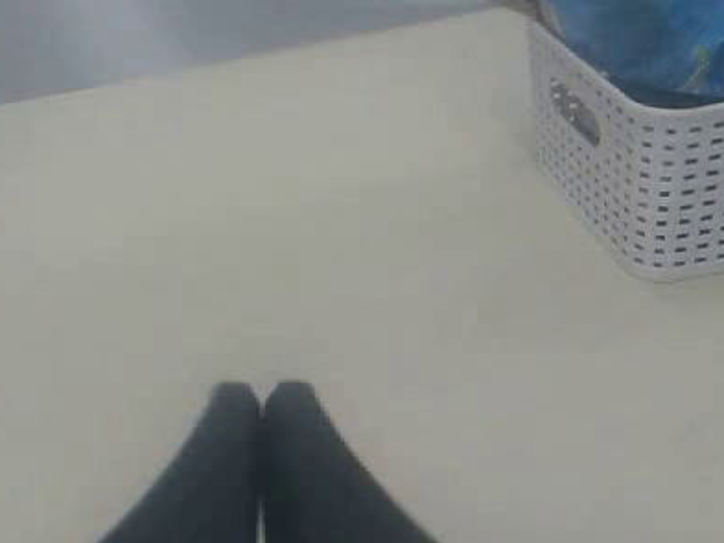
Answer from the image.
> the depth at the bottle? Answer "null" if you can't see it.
null
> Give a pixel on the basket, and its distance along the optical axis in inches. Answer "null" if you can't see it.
713,175, 15.8 inches
